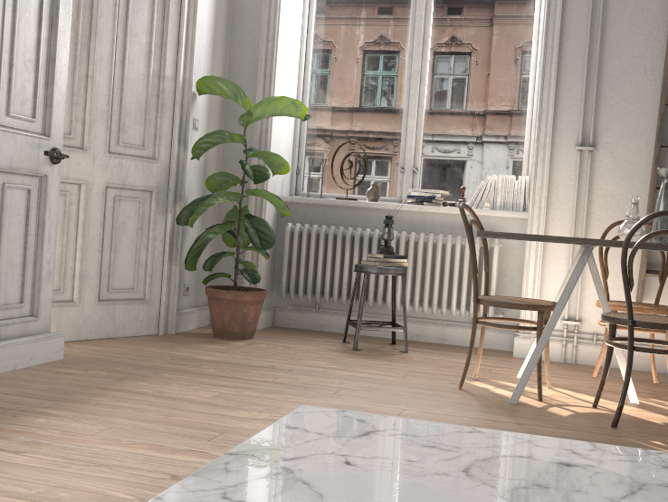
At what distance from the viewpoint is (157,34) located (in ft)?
16.0

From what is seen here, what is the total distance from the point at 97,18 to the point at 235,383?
2.24 m

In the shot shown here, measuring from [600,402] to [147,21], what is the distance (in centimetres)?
333

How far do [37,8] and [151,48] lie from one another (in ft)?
3.75

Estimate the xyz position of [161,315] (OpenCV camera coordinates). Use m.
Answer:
(-1.06, 0.40, 5.02)

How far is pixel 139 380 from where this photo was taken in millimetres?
3637

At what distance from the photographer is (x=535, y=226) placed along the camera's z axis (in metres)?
5.08

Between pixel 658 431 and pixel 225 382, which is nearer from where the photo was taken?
pixel 658 431

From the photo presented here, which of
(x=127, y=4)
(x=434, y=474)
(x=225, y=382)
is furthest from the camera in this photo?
(x=127, y=4)

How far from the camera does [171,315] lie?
509 centimetres

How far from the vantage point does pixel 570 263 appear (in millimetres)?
4993

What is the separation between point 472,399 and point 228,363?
4.23 ft

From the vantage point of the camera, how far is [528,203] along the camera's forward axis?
5.36 meters

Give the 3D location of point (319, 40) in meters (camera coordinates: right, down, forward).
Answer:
(-0.10, -1.57, 6.00)

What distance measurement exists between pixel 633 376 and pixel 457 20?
276cm

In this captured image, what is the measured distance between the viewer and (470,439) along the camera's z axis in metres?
1.40

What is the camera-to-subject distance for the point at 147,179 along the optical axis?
4.88 meters

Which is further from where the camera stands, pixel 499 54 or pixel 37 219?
pixel 499 54

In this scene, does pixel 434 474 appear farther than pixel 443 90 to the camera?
No

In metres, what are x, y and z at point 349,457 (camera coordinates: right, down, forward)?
(0.02, 0.32, 1.24)

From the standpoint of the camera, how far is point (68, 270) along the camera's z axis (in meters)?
4.53

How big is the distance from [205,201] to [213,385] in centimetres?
159

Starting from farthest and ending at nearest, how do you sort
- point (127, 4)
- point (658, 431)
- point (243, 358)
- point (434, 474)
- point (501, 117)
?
point (501, 117) → point (127, 4) → point (243, 358) → point (658, 431) → point (434, 474)
